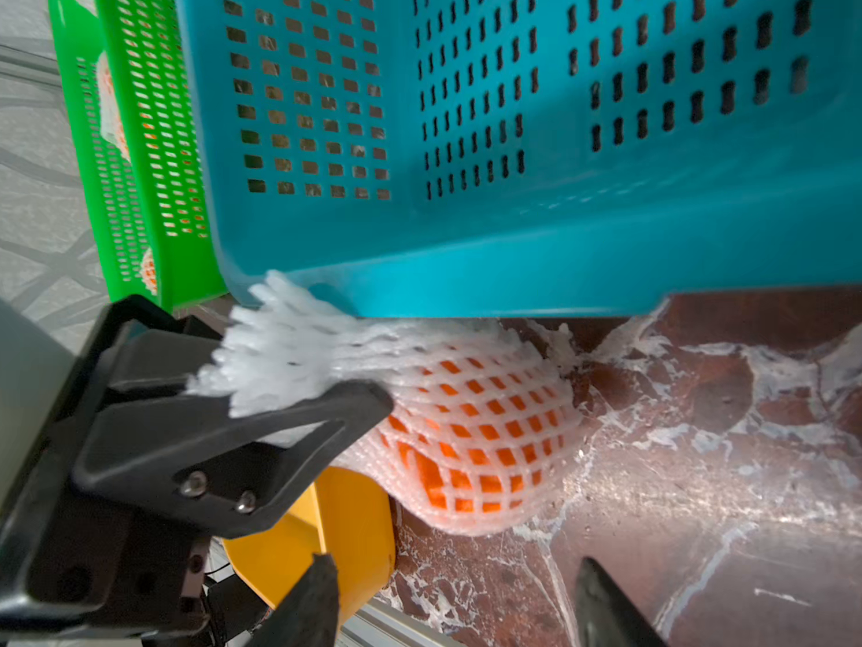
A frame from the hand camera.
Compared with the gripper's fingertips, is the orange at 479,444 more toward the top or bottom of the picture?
top

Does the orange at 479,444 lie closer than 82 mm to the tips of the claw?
yes

